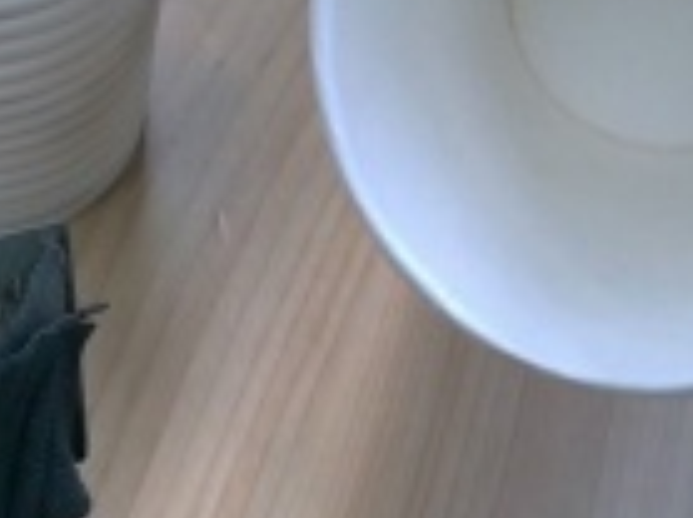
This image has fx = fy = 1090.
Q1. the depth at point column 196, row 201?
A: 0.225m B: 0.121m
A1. A

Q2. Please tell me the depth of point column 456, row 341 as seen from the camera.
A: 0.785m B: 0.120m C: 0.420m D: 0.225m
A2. D

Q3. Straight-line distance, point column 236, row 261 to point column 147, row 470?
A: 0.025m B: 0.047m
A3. B

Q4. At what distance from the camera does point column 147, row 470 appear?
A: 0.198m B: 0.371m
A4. A

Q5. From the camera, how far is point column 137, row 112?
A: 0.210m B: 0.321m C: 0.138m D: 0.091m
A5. A

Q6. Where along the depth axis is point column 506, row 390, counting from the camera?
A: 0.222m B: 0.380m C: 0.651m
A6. A

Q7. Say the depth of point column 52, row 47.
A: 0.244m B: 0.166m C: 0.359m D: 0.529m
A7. B

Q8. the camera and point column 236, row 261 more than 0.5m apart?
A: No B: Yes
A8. A

